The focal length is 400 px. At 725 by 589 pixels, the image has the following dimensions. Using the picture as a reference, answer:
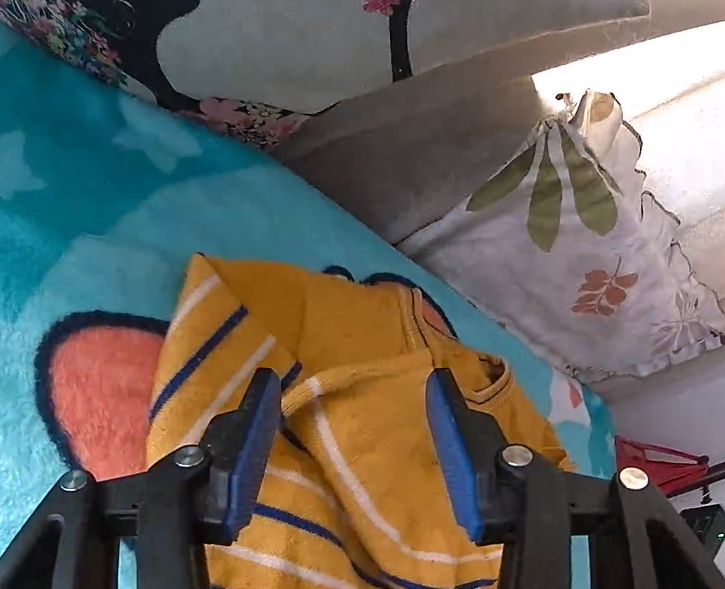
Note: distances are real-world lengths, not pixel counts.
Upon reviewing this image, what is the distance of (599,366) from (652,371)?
0.13m

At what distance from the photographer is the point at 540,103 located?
23.7 centimetres

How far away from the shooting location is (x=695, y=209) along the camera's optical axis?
12.11 inches

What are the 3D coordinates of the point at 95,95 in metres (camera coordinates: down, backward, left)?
(-0.118, -0.182, 0.162)

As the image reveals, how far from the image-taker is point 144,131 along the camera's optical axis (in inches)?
7.97

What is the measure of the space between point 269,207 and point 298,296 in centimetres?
7.0

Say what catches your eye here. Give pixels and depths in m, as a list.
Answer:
- leaf-print pillow (587, 239): 0.288 m
- small yellow knit sweater (358, 462): 0.194 m

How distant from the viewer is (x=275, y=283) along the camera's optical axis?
0.23 meters

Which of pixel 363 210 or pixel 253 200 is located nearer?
pixel 253 200

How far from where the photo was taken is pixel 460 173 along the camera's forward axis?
30.5 cm

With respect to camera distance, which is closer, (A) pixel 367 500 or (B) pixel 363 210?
(A) pixel 367 500

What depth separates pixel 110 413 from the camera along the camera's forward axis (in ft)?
0.49

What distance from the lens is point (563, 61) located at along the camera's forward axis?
209mm

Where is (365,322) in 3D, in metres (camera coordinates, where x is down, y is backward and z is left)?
(0.018, -0.255, -0.002)

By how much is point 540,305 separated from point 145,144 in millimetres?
367

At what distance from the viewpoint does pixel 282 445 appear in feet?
0.61

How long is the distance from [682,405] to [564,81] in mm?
761

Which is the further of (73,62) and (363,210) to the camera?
(363,210)
